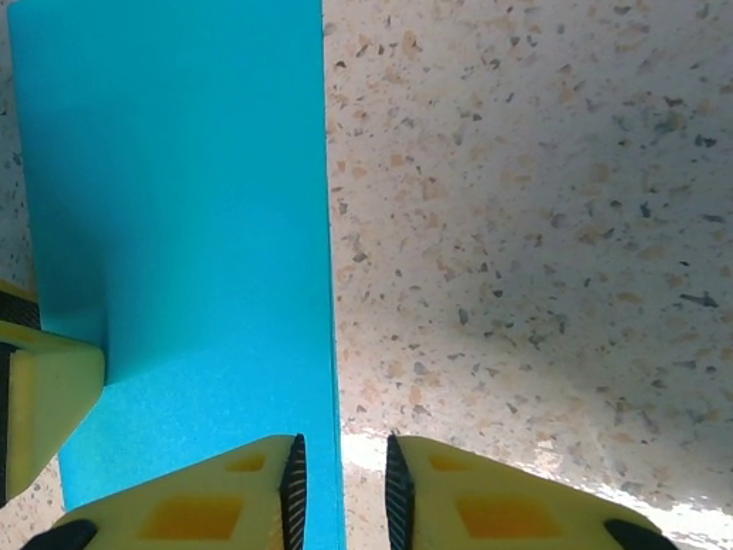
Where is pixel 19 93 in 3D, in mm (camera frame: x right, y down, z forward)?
(-105, -55, 160)

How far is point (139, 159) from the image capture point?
0.146 metres

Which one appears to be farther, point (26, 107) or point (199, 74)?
point (26, 107)

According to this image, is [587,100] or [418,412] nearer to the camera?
[587,100]

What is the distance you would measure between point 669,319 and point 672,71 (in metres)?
0.042

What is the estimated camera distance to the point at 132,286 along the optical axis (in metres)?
0.153

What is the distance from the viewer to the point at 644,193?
9.9cm

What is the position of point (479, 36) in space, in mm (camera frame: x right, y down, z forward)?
(22, -46, 106)

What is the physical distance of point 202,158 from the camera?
13.8 centimetres

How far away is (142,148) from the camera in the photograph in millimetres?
145

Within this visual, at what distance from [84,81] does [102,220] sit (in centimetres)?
3.9

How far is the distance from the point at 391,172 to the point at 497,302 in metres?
0.035

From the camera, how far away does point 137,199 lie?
0.148 m

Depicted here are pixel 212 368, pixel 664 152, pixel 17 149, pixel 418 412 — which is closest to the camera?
pixel 664 152

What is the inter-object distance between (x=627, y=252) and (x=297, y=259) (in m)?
0.070

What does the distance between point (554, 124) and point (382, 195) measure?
3.7 centimetres

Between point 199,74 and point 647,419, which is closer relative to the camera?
point 647,419

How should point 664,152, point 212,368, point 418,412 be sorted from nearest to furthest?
point 664,152, point 418,412, point 212,368

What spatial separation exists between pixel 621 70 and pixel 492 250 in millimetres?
39

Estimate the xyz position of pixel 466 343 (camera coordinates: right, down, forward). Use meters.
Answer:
(0.021, 0.014, 0.118)

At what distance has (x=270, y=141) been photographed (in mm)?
130

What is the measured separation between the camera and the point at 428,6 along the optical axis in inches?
4.31

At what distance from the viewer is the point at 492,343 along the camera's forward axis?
0.379 ft
